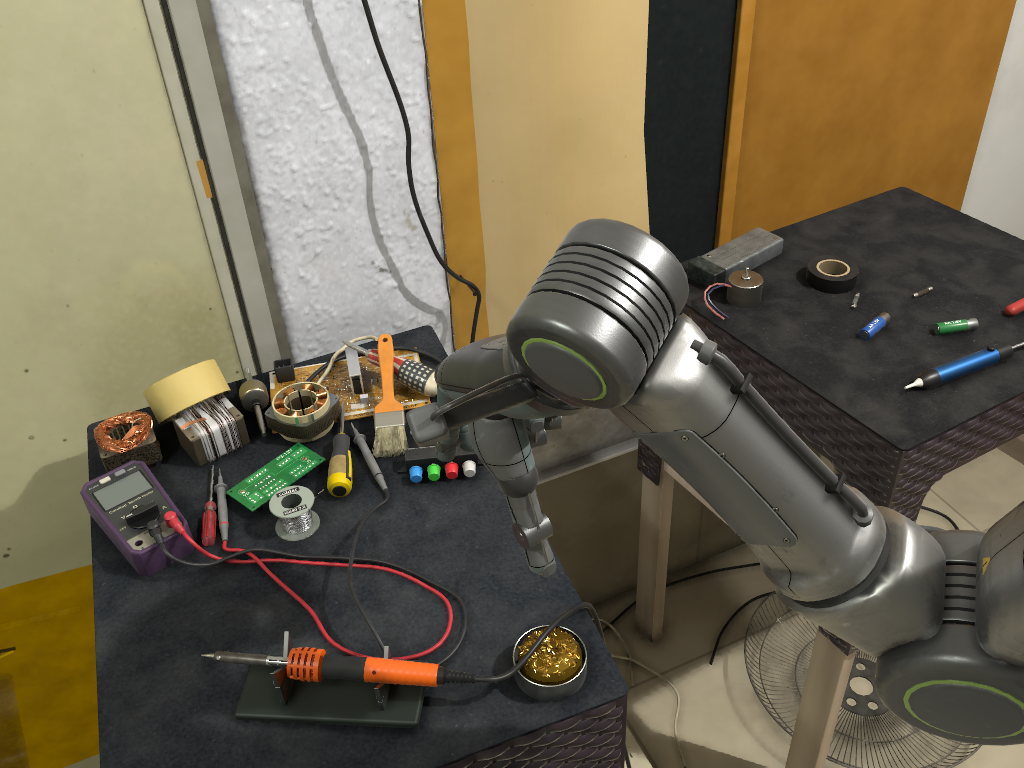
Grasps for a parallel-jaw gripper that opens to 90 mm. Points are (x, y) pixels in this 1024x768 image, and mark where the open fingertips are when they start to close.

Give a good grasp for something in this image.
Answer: [[263, 528], [328, 510]]

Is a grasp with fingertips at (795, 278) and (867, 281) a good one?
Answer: Yes

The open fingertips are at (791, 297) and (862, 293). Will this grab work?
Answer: No

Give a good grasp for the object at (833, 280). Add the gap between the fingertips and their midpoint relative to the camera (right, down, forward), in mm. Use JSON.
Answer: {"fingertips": [[798, 273], [864, 282]], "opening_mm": 82, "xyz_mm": [406, -135, 1246]}

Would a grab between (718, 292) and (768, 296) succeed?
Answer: Yes

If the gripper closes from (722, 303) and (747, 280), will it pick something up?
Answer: Yes

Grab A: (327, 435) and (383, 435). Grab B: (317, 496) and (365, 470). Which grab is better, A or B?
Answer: B

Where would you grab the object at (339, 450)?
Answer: [[321, 471], [364, 467]]

